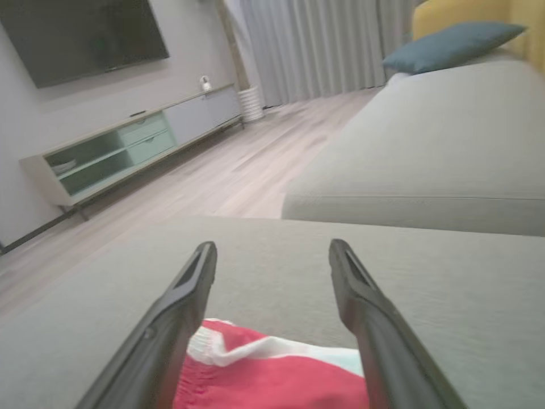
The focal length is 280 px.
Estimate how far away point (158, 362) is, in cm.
6.3
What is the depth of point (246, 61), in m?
3.661
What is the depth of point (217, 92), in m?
2.835
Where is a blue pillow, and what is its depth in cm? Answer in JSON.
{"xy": [468, 40], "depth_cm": 117.5}
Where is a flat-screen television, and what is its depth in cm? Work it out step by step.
Position in the image: (77, 37)
Opposite edges: (13, 44), (164, 44)
Size in pixels = 164 - 13 = 151 px
Real size ≈ 118.7 cm
Depth = focal length × real size / size in pixels = 280 × 118.7 / 151 = 220.1 cm
